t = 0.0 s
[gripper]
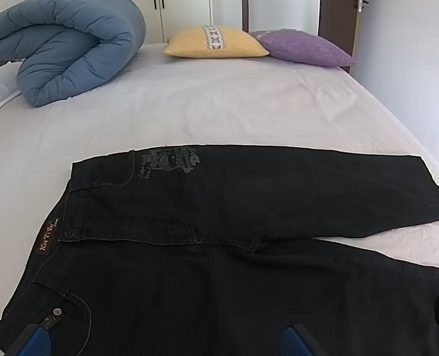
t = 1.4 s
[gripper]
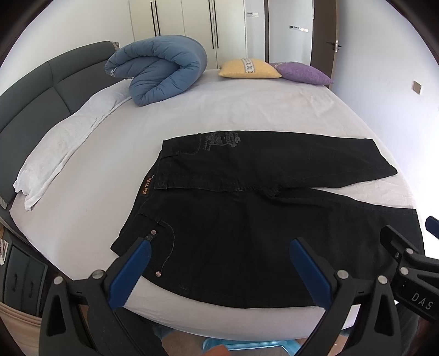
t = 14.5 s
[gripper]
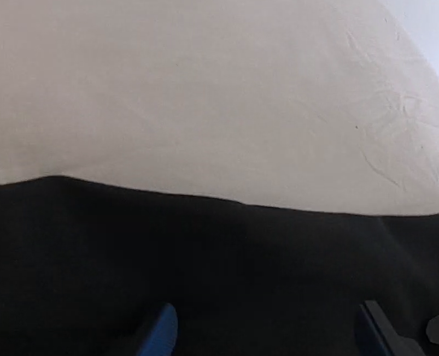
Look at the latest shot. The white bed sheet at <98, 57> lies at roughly 0.168 metres from the camera.
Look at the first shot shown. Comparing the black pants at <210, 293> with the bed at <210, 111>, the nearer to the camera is the black pants.
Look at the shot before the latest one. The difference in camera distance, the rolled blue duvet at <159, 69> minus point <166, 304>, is 0.548 metres.
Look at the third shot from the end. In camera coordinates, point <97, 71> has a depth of 0.890 metres.
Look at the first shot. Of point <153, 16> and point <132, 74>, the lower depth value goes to point <132, 74>.
